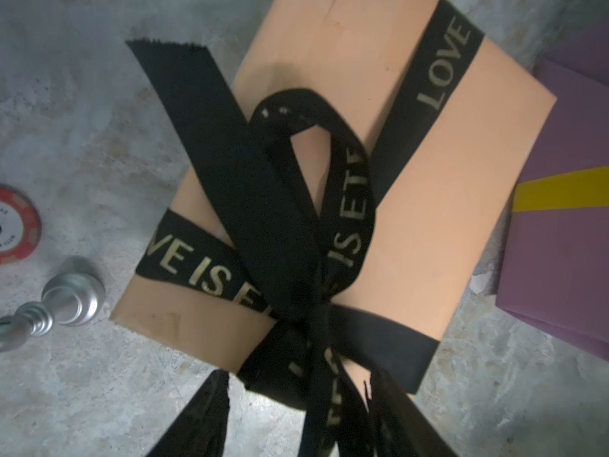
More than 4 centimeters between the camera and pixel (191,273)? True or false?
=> true
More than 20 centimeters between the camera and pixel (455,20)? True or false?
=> false
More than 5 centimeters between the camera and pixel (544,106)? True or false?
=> true
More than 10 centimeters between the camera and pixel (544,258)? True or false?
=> true
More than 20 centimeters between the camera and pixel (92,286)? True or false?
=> false
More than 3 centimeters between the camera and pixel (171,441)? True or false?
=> true
